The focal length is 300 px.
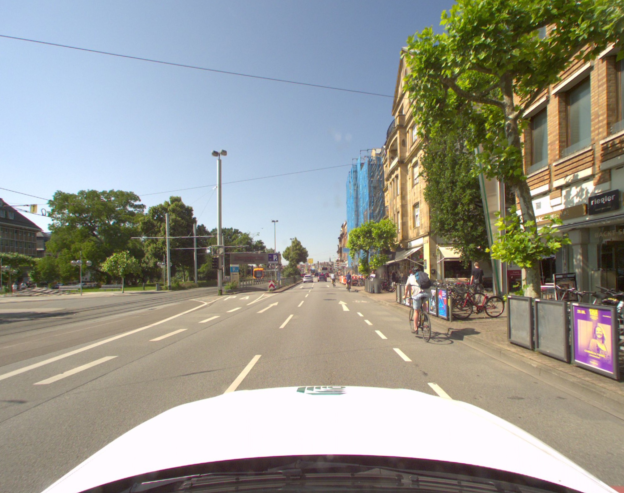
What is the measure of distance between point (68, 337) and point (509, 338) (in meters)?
12.1

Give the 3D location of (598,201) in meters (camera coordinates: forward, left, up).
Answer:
(8.87, -8.48, 1.31)

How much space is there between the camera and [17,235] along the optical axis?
78198mm

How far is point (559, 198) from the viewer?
1038 cm

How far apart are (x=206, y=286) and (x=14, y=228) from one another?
6278 centimetres

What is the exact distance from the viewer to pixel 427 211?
75.3 ft

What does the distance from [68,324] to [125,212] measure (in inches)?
2354

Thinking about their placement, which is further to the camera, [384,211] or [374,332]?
[384,211]

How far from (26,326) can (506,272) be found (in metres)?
20.4

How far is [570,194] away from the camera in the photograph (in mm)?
9981

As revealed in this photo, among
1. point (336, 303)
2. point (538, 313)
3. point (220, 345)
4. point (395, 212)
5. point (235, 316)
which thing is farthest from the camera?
point (395, 212)

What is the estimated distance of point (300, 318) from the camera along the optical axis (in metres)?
10.5

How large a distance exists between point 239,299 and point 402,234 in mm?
15926

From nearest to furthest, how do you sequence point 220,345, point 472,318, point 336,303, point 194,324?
point 220,345 → point 472,318 → point 194,324 → point 336,303

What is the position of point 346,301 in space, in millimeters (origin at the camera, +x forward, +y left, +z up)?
(16962, -1993, -3132)

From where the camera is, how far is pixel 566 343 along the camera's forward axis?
448 centimetres

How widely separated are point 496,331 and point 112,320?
14.2 metres

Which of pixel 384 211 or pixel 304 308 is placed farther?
pixel 384 211

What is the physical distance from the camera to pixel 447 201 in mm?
18905

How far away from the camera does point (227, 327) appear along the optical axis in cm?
934

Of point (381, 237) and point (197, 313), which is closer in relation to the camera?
point (197, 313)

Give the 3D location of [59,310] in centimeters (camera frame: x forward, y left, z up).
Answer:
(1828, 1540, -389)

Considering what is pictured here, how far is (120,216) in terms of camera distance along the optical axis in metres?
59.9
